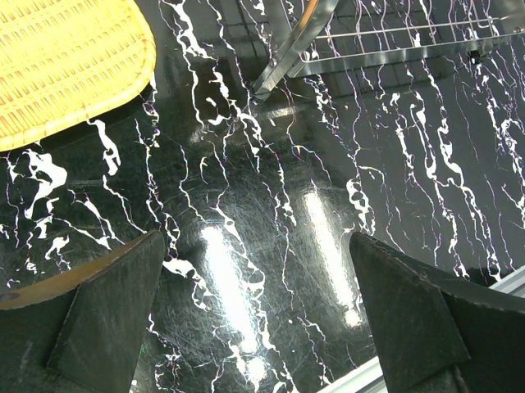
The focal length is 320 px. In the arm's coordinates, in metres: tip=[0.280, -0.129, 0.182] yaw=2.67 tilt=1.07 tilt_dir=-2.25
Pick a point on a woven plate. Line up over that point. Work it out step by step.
Woven plate: at (77, 57)
Spot straight below the gripper: (198, 246)
Error right in the picture ≈ -0.118 m
Error up in the picture ≈ 0.163 m
Picture right, in the arm's axes = (cos(yaw), sin(yaw)) = (cos(2.67), sin(2.67)) = (-0.891, 0.454)
Picture up, in the arm's axes = (-sin(yaw), cos(yaw)) = (-0.454, -0.891)
Move = error right × picture right + error up × picture up = -0.118 × (-0.891, 0.454) + 0.163 × (-0.454, -0.891) = (0.031, -0.199) m
Goal = tip + move = (0.280, -0.129) + (0.031, -0.199) = (0.311, -0.328) m
Length of the move = √(0.031² + (-0.199)²) = 0.201 m
Lined up to begin with (within 0.02 m)? 0.201 ≥ 0.02, so no
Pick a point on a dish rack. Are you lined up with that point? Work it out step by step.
Dish rack: at (362, 33)
Spot straight below the gripper: (198, 246)
Error right in the picture ≈ 0.196 m
Error up in the picture ≈ 0.278 m
Picture right, in the arm's axes = (cos(yaw), sin(yaw)) = (cos(2.67), sin(2.67)) = (-0.891, 0.454)
Picture up, in the arm's axes = (-sin(yaw), cos(yaw)) = (-0.454, -0.891)
Move = error right × picture right + error up × picture up = 0.196 × (-0.891, 0.454) + 0.278 × (-0.454, -0.891) = (-0.301, -0.159) m
Goal = tip + move = (0.280, -0.129) + (-0.301, -0.159) = (-0.021, -0.288) m
Length of the move = √((-0.301)² + (-0.159)²) = 0.340 m
Lined up (within 0.02 m)? 0.340 ≥ 0.02, so no
